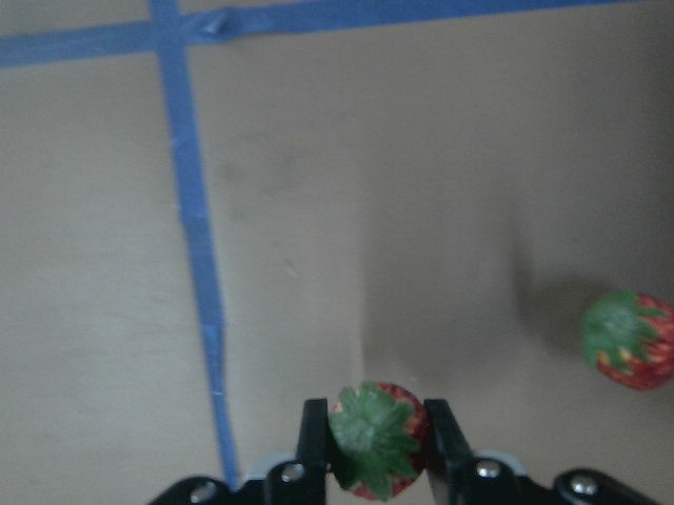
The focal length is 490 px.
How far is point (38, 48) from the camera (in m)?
0.166
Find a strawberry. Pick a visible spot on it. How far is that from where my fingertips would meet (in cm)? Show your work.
Where the fingertips would meet: at (375, 430), depth ~ 16.0 cm
Strawberry: at (628, 326), depth ~ 15.2 cm
Ahead = object depth - fingertip depth = 15.2 - 16.0 = -0.8 cm
Right of the fingertips ~ 7.8 cm
Down from the fingertips ~ -3.5 cm
Distance = sqrt(ahead**2 + right**2 + down**2) = sqrt((-0.8)**2 + 7.8**2 + (-3.5)**2) = 8.6 cm
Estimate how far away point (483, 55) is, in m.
0.162
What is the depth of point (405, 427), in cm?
13.5
